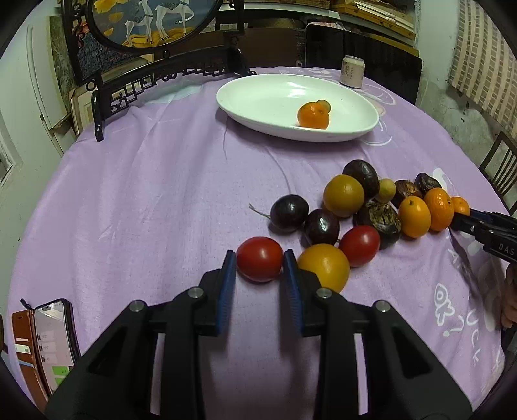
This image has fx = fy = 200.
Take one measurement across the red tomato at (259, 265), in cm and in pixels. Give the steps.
Physical size ≈ 3.1 cm
Edges: (259, 236), (259, 283)
Size in the image = 283 - 236 = 47 px
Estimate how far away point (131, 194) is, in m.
0.18
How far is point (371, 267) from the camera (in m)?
0.13
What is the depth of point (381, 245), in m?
0.14
